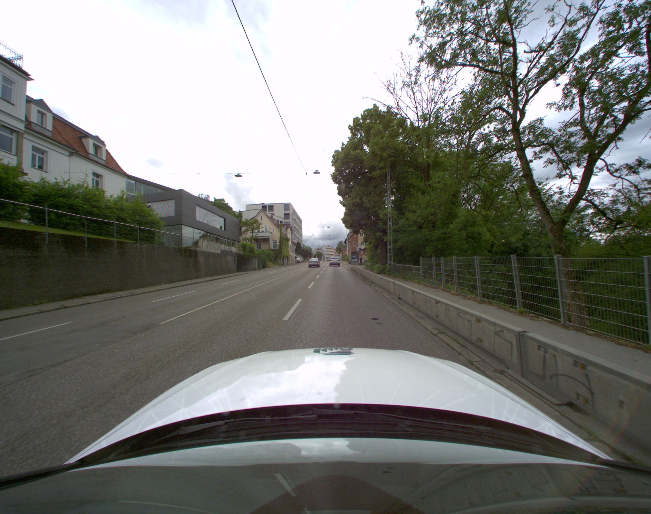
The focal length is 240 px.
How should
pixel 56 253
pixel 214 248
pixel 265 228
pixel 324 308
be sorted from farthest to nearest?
pixel 265 228
pixel 214 248
pixel 56 253
pixel 324 308

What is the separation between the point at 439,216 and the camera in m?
15.0

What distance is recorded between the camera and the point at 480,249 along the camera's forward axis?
19333 millimetres

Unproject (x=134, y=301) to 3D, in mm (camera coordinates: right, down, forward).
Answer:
(-8065, 1884, 10025)

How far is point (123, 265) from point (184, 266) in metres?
5.55

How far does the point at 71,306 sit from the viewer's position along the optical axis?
9.48m

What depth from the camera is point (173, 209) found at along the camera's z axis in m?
29.9

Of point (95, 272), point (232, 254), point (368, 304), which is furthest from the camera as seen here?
point (232, 254)

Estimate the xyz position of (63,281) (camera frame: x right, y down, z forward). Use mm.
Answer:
(-11636, 1114, 10631)

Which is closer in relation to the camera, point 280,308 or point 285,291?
point 280,308

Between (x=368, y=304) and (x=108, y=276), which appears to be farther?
(x=108, y=276)

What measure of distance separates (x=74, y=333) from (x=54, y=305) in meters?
6.49

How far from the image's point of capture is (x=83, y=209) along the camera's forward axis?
556 inches

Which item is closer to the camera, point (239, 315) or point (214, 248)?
point (239, 315)

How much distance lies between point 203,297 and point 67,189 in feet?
38.4

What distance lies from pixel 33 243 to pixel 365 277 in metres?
16.4

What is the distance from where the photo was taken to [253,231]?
51064 millimetres

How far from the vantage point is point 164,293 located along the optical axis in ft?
40.7

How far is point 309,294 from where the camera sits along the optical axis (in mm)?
10026

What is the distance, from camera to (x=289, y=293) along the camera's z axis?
34.0 feet

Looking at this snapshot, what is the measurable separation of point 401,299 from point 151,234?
2043cm

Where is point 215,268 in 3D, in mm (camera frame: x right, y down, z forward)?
(-11566, 1261, 24546)

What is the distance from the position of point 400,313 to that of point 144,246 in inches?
658
